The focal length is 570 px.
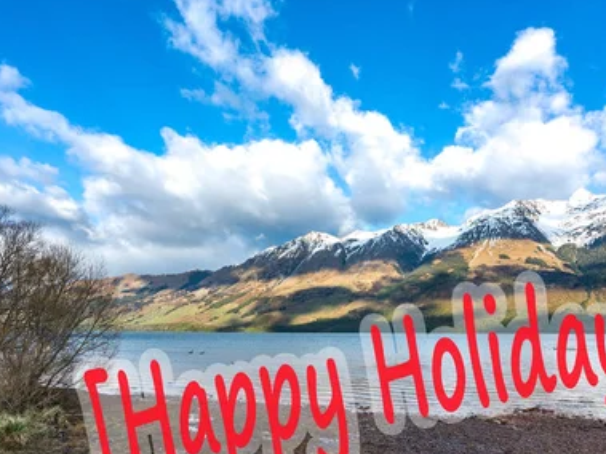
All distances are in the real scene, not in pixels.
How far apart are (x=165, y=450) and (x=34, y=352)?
6650mm

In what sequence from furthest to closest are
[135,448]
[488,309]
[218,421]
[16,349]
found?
[218,421] → [16,349] → [135,448] → [488,309]

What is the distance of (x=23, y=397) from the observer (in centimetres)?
1865

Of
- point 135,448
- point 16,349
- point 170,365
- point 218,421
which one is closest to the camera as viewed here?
point 135,448

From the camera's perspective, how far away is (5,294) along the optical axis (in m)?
21.8

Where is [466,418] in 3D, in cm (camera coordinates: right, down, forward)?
(679, 798, 2366)

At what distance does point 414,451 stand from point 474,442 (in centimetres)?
274

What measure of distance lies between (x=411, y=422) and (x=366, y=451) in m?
5.95

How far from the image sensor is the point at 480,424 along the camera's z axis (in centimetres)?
2215

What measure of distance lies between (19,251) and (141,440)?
11011mm

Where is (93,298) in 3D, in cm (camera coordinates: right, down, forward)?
(-794, 271, 2119)

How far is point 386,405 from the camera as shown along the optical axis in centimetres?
2701

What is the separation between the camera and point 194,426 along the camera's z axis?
20797mm

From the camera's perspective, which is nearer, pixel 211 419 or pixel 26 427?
pixel 26 427

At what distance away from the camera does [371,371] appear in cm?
4812

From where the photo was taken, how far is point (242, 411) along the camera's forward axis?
81.1 ft

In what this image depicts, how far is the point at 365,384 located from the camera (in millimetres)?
38511

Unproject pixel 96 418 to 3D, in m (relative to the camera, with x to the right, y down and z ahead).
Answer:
(-7.26, 6.73, 19.61)

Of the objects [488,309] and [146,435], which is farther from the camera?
[146,435]

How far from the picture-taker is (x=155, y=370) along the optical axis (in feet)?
31.7

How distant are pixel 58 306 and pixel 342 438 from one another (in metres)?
11.0

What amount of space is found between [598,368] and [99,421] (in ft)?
168

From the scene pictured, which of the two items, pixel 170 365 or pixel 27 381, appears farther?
pixel 170 365
